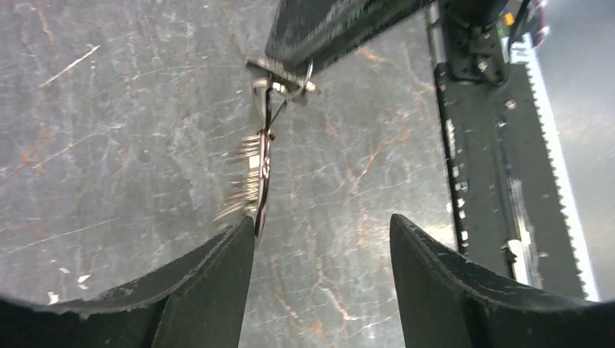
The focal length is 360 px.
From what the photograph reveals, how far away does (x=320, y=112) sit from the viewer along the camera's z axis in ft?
1.24

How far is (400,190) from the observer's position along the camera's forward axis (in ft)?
1.16

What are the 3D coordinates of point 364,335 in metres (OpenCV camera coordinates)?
(0.049, 0.138, 0.301)

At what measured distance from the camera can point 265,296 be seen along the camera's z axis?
12.12 inches

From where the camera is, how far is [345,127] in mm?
374

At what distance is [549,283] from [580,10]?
38.2 centimetres

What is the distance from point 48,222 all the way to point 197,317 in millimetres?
306

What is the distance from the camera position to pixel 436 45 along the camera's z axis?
1.395 feet

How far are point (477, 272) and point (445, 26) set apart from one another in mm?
415

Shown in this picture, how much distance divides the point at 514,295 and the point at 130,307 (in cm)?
7.2

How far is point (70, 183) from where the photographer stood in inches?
13.09

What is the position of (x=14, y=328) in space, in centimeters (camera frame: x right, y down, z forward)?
(-3.2, 1.7, 4.1)

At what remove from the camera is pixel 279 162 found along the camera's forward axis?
35.4cm

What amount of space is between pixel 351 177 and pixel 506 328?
0.990ft

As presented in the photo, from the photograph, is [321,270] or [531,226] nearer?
[321,270]

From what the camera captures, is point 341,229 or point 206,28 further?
point 206,28

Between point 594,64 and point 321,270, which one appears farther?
point 594,64

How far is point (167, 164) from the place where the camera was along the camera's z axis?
1.134 ft

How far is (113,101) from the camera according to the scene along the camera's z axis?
367mm

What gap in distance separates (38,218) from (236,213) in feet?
0.56

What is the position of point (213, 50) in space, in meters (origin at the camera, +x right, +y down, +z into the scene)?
(-0.102, -0.135, 0.398)

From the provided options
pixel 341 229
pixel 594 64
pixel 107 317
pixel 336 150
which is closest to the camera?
pixel 107 317

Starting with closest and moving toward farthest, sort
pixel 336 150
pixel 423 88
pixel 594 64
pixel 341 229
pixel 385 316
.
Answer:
pixel 385 316 → pixel 341 229 → pixel 336 150 → pixel 423 88 → pixel 594 64
